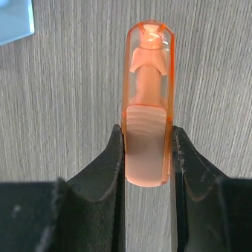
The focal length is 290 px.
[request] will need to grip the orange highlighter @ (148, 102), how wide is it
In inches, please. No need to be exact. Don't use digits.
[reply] One inch
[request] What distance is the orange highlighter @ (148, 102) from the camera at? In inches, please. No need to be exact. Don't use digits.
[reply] Five inches
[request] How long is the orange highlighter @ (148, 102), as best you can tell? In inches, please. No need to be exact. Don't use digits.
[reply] Three inches
